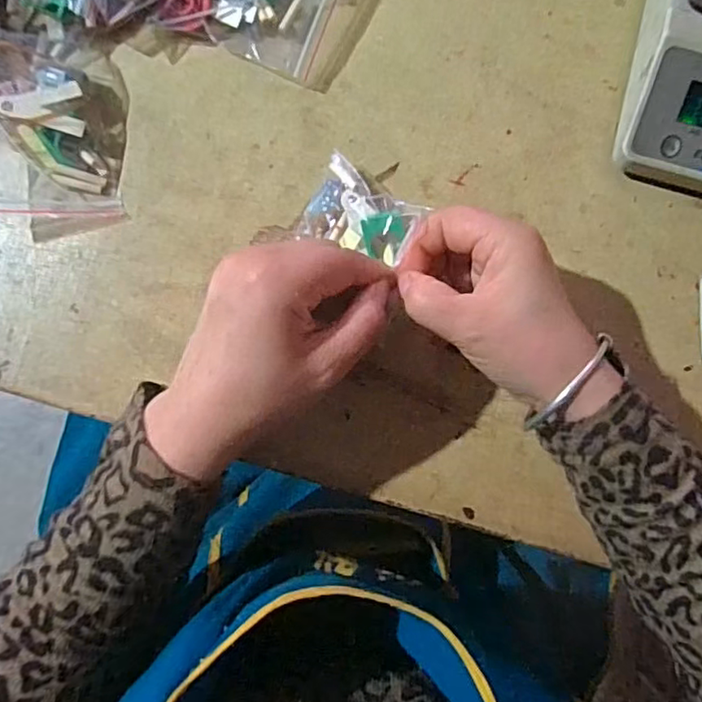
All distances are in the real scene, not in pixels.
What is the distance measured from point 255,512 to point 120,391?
0.548ft

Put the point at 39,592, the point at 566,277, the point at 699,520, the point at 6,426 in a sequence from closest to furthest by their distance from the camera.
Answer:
the point at 699,520, the point at 39,592, the point at 566,277, the point at 6,426

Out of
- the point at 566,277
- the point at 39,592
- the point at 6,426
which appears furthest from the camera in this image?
the point at 6,426

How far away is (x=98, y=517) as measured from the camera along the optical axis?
31.5cm

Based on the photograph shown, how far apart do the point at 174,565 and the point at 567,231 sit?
0.297 metres

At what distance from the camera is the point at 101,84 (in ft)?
1.290

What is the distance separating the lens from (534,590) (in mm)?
474

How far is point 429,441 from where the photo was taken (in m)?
0.375

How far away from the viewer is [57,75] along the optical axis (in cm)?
37.7

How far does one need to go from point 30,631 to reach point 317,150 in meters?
0.299

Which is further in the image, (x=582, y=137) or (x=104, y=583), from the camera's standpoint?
(x=582, y=137)

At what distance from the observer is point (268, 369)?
28.9 cm

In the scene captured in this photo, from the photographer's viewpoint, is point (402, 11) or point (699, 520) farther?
point (402, 11)

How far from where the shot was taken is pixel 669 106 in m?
0.333

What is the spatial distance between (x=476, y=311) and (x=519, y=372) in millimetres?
38

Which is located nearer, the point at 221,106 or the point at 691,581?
the point at 691,581

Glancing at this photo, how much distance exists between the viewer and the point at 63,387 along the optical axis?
1.283 ft

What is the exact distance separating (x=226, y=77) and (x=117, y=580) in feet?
0.975

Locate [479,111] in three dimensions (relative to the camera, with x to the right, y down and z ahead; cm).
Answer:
(8.7, -16.0, 38.1)

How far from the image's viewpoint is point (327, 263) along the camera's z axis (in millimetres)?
294

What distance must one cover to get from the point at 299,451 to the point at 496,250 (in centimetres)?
17.2

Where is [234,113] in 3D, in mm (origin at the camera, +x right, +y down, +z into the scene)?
(-72, -155, 392)

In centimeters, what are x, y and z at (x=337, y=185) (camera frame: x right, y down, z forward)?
(-0.6, -10.1, 36.1)
